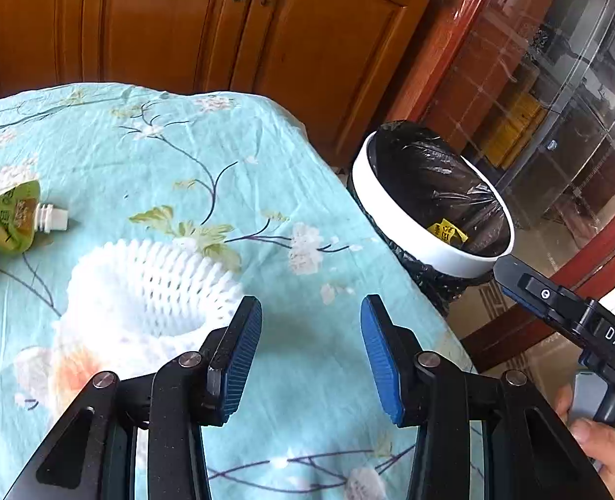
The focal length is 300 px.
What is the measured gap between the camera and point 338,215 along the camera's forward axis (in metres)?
0.255

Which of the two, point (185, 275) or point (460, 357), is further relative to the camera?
point (460, 357)

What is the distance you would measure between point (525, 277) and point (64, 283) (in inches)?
11.14

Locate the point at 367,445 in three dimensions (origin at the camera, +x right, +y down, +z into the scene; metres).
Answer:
(0.035, 0.115, 0.149)

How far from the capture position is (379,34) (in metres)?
0.648

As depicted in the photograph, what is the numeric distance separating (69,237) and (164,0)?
26.87 inches

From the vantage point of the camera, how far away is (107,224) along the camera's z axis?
18.2 centimetres

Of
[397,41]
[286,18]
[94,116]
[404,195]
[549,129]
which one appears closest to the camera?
[94,116]

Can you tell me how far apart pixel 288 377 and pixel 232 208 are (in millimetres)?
133

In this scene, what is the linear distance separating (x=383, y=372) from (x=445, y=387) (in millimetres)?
20

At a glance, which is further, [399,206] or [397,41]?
[397,41]

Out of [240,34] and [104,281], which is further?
[240,34]

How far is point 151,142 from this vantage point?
24.2 centimetres

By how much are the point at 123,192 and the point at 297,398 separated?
0.192m

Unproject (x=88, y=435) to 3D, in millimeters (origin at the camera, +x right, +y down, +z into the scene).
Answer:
(-54, 48, 50)

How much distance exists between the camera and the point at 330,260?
22.5 centimetres

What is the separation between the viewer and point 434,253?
0.240 metres

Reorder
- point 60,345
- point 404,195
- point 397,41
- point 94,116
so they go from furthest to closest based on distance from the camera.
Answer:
1. point 397,41
2. point 404,195
3. point 94,116
4. point 60,345

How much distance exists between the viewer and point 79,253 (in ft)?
0.532

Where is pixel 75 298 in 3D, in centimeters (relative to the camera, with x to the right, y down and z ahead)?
(-13.8, 3.2, 14.1)

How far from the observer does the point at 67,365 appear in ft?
0.400

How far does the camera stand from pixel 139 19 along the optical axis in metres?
0.498

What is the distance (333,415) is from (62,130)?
34.4 centimetres
